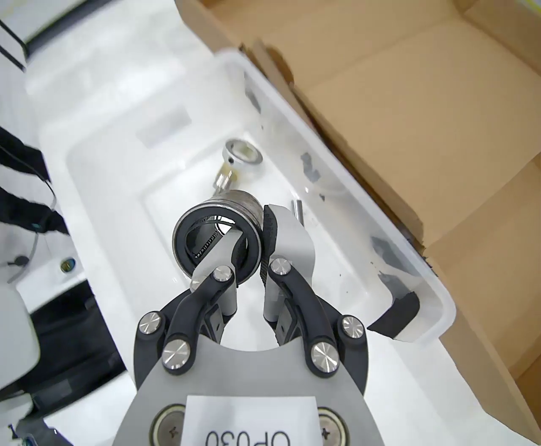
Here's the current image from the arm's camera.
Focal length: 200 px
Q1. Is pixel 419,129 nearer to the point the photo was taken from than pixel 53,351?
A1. Yes

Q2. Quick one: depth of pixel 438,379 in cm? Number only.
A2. 21.2

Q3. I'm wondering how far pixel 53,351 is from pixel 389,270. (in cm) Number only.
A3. 66.7

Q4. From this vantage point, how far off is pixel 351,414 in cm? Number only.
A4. 5.1

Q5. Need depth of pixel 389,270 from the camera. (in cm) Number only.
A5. 18.5

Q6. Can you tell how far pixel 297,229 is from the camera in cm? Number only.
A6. 10.8

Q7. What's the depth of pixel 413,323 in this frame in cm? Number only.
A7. 15.4

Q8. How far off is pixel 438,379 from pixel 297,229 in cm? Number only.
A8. 26.3

